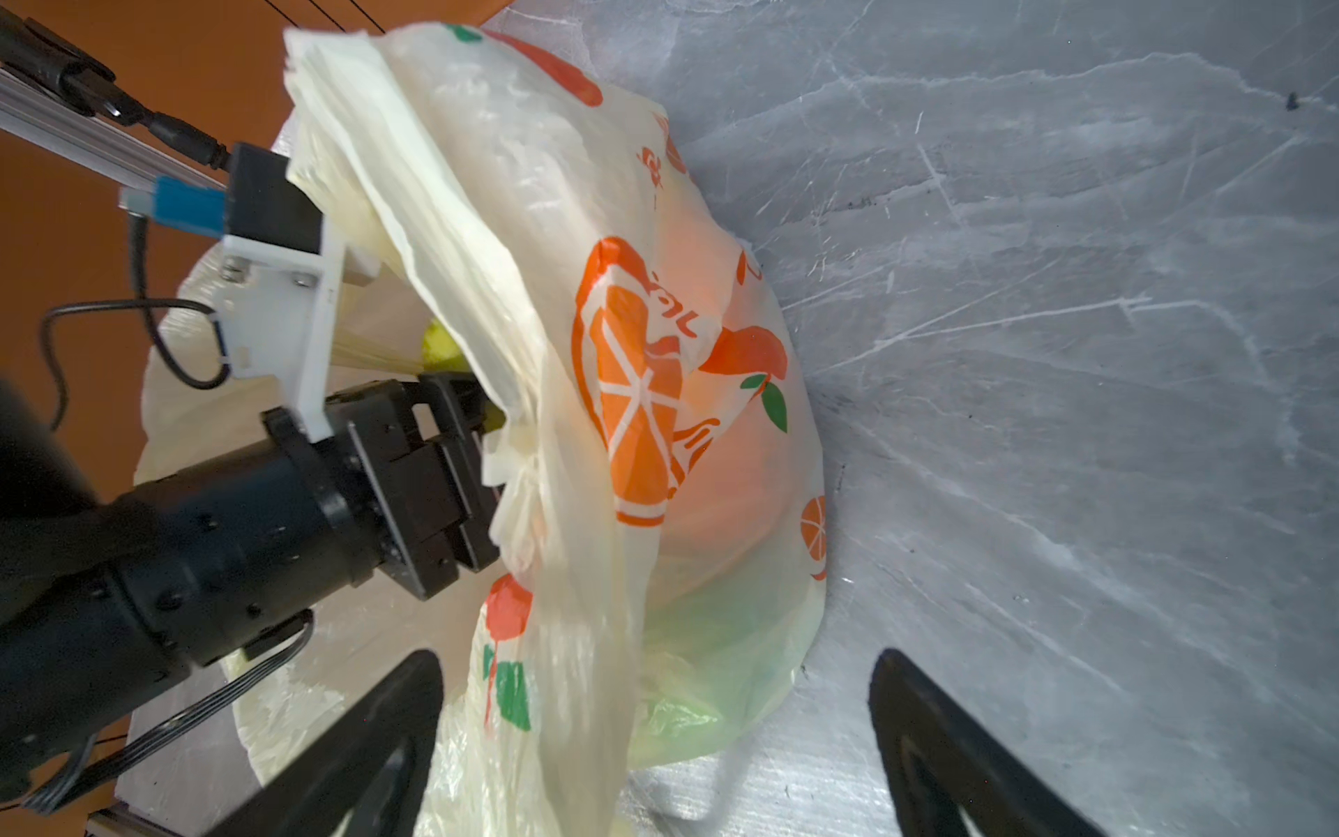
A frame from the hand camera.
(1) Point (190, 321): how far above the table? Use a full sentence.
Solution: Measured up from the table, point (190, 321) is at 17.9 centimetres.
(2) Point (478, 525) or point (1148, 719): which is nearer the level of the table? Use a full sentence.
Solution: The one that's lower is point (1148, 719).
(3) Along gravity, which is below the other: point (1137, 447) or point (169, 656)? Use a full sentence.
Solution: The one that's lower is point (1137, 447).
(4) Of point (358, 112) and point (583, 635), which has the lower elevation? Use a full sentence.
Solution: The one that's lower is point (583, 635).
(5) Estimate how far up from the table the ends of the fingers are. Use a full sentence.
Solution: The tool tip's height over the table is 15.1 centimetres.
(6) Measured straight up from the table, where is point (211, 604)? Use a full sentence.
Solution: Measured up from the table, point (211, 604) is at 17.8 centimetres.
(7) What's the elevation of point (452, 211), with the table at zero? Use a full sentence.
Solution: Point (452, 211) is 19.0 centimetres above the table.
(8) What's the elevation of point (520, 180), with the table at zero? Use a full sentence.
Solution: Relative to the table, the height of point (520, 180) is 18.0 centimetres.
